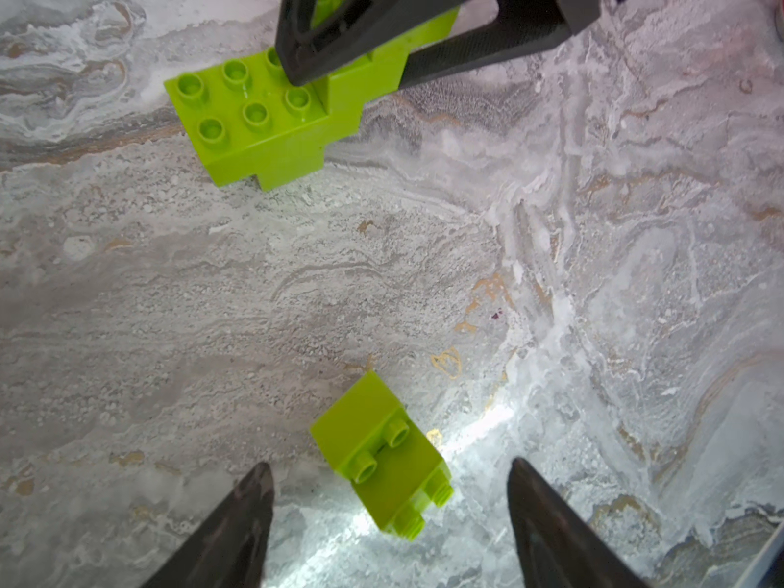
**Question:** how far is the single small square lego brick at (x=382, y=459) away from the gripper tips
a) 50mm
b) 31mm
**Answer:** b

